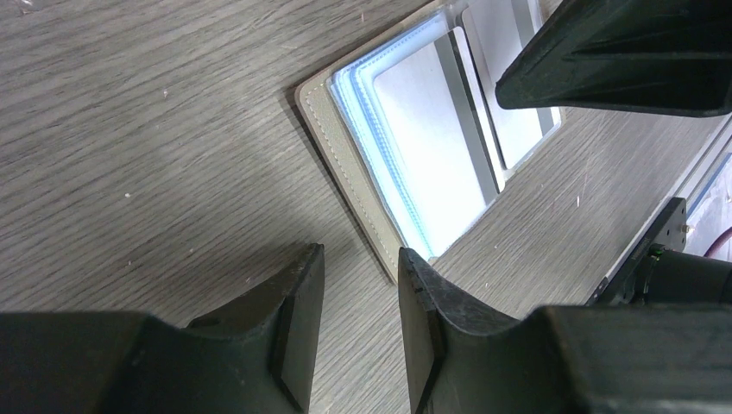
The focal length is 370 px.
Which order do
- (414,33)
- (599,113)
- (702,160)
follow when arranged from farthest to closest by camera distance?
1. (702,160)
2. (599,113)
3. (414,33)

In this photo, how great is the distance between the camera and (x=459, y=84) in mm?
167

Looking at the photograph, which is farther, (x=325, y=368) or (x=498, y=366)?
(x=325, y=368)

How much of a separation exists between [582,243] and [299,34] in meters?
0.265

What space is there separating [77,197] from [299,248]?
0.073 m

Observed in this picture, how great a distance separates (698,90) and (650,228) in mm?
299

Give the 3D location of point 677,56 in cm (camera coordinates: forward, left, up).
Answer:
(12.2, -10.3, 5.0)

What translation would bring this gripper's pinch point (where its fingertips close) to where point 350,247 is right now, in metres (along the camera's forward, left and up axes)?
(0.012, 0.004, 0.002)

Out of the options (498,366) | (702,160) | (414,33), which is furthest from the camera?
(702,160)

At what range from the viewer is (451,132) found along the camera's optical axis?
0.553 ft

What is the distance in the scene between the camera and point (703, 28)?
12.0cm

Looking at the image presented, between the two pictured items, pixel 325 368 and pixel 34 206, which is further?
pixel 325 368

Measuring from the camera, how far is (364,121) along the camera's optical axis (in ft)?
0.464

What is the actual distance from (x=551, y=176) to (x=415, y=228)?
0.134 metres

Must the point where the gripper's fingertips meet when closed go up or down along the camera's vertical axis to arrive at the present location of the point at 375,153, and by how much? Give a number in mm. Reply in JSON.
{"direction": "up", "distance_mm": 40}

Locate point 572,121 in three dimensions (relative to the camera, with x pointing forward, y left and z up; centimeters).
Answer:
(25.2, -14.1, 6.0)

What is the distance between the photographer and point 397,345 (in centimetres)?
18.9

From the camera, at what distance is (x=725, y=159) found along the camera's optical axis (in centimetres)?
48.4

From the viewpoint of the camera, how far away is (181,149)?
117mm

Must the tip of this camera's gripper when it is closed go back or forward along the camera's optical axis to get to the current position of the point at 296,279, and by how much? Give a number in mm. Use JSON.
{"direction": "back", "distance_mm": 45}

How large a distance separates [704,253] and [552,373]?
2.075 feet

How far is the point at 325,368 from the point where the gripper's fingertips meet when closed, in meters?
0.057

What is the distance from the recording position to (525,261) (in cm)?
24.6

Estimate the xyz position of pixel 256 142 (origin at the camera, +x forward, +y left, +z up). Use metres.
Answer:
(0.131, 0.038, 0.023)

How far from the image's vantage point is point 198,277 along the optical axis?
4.99 inches

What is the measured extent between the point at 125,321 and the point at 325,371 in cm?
14.5

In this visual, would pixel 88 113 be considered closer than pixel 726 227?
Yes
